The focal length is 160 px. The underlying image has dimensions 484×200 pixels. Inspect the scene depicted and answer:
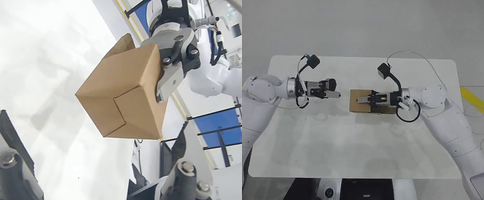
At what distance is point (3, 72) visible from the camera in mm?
240

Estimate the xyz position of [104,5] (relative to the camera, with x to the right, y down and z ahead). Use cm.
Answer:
(-23.5, -130.8, 231.1)

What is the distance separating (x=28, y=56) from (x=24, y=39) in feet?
0.12

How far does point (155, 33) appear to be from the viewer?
0.25 meters

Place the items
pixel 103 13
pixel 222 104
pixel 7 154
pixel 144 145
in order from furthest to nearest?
1. pixel 222 104
2. pixel 103 13
3. pixel 144 145
4. pixel 7 154

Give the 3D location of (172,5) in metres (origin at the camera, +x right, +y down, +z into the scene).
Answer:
(0.077, -0.141, 0.259)

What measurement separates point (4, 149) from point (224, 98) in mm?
4119

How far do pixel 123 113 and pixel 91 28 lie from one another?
45.5cm

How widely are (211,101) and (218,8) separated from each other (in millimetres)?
3393

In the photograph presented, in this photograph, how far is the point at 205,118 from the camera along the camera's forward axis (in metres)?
3.79

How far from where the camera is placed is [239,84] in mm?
468

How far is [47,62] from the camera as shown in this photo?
12.98 inches

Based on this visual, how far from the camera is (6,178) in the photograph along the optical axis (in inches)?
2.32

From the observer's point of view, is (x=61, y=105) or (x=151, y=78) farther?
(x=61, y=105)

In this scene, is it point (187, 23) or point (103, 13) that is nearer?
point (187, 23)

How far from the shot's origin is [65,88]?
35.2cm

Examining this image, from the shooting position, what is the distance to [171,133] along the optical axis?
110.17 inches

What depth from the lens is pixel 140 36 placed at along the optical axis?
315.4 cm

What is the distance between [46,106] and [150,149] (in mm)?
1876

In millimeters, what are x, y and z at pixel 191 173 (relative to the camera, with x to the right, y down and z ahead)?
(37, 38, 84)

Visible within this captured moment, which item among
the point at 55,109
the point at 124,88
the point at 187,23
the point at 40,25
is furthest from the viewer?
the point at 40,25

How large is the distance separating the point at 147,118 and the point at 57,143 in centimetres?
19.8

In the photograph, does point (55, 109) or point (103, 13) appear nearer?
point (55, 109)
